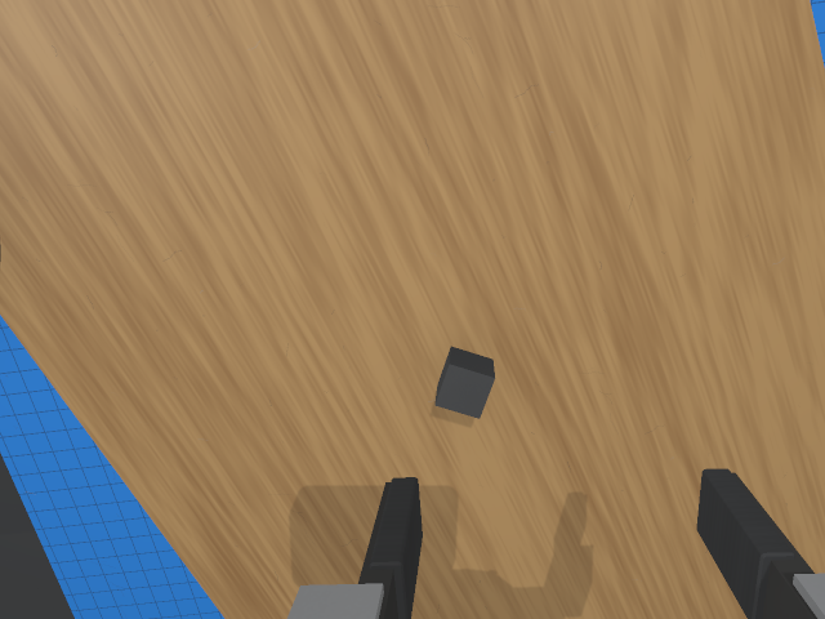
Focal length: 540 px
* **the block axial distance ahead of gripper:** 8 cm
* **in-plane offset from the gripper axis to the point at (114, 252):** left 17 cm, up 5 cm
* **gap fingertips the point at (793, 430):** 16 cm
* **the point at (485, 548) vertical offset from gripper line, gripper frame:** down 10 cm
